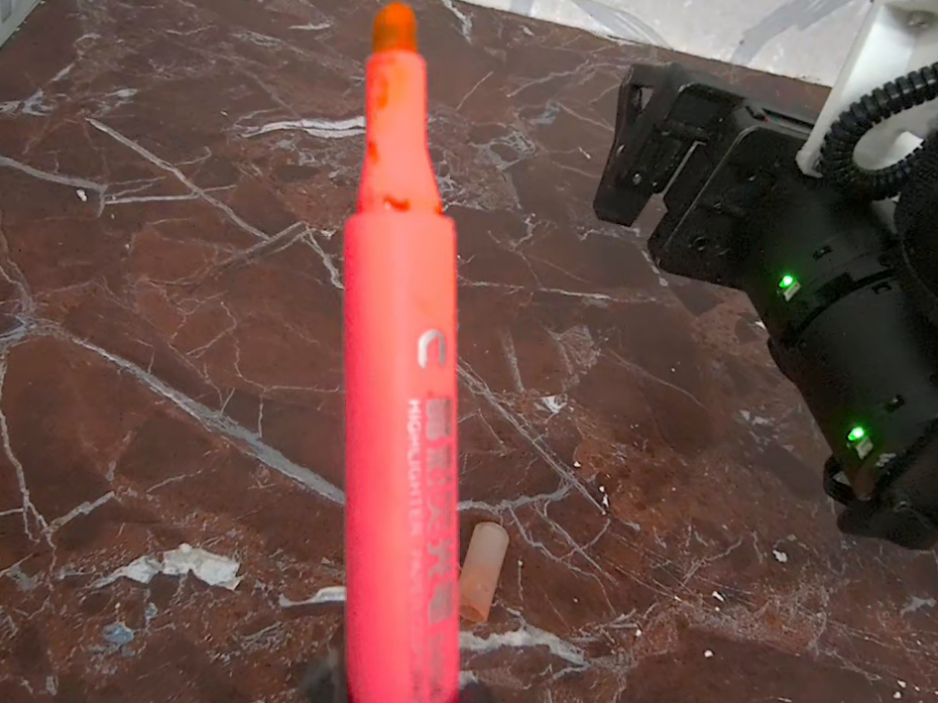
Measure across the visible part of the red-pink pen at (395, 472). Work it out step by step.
Real size: about 1.4 cm
Opposite edges: (345, 473), (456, 472)
Size in pixels = sqrt((456 - 345)^2 + (473 - 472)^2) = 111 px
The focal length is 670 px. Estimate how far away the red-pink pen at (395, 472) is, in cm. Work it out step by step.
Depth = focal length * real size / size in pixels = 670 * 1.4 / 111 = 8.5 cm
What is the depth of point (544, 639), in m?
0.279
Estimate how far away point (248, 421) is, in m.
0.314
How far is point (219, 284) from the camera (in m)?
0.356
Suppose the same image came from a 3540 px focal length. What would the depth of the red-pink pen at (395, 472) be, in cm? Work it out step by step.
Depth = focal length * real size / size in pixels = 3540 * 1.4 / 111 = 44.6 cm
